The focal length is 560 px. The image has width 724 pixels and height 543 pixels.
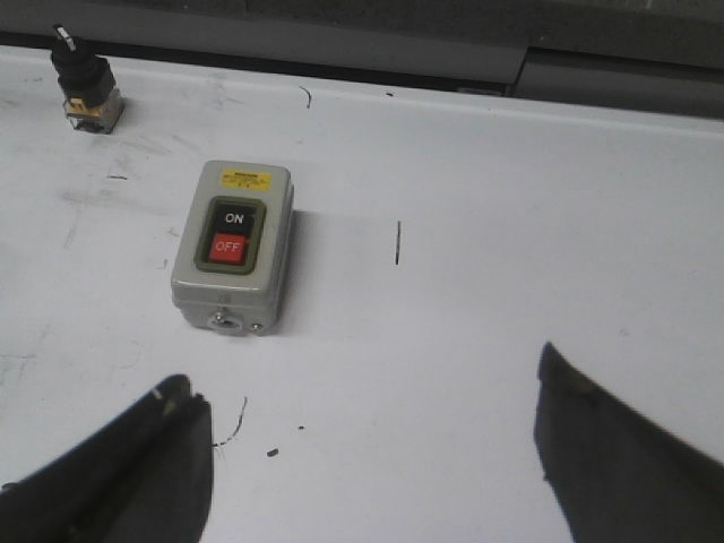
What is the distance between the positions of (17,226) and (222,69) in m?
0.21

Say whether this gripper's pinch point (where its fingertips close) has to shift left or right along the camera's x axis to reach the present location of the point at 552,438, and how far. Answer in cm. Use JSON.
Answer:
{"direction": "right", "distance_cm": 3.4}

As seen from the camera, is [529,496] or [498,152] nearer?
[529,496]

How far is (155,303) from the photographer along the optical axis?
0.35 metres

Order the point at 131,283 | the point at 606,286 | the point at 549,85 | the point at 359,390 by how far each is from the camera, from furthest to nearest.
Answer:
the point at 549,85 > the point at 606,286 > the point at 131,283 > the point at 359,390

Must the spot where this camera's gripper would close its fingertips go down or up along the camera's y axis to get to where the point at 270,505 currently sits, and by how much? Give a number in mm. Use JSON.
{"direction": "down", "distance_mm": 97}

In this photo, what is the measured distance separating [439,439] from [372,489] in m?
0.05

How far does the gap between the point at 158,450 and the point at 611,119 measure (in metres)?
0.48

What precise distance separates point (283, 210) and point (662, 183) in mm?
303

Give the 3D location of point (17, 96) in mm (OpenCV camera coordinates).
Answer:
(-269, -128, 444)

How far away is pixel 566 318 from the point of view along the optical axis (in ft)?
1.20

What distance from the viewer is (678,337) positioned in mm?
364

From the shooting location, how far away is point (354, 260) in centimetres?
38.1

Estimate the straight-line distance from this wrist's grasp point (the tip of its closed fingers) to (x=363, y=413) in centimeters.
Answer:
21.4

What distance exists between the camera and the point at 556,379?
0.340 feet

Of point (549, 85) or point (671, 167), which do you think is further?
point (549, 85)

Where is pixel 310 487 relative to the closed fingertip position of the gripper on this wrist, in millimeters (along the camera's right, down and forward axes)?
(-29, 90, 182)

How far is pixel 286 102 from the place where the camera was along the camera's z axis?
1.521 feet

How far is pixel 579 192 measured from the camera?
42.9 centimetres

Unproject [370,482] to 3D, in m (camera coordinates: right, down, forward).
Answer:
(0.006, 0.121, 0.301)

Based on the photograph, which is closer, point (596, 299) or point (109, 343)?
point (109, 343)

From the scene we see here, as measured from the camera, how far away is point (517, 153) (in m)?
0.45

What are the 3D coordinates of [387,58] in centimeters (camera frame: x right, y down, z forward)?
(2.4, -16.9, 47.3)

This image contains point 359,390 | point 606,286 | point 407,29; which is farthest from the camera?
point 407,29

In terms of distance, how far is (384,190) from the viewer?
418 millimetres

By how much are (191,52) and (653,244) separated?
0.40 meters
